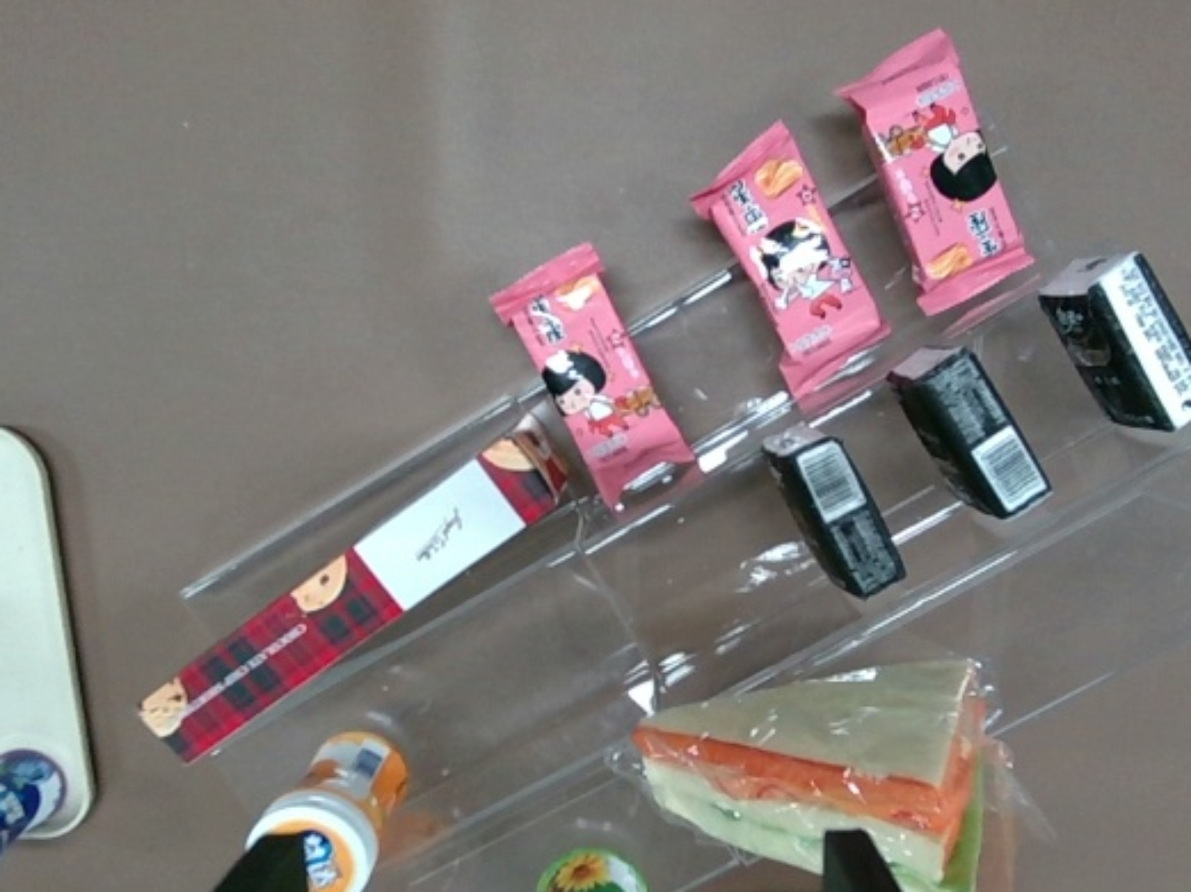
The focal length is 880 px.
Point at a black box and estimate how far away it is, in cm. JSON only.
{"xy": [952, 403], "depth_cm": 36.5}
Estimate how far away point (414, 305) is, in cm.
50.4
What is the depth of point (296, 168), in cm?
49.1
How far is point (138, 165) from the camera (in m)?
0.492
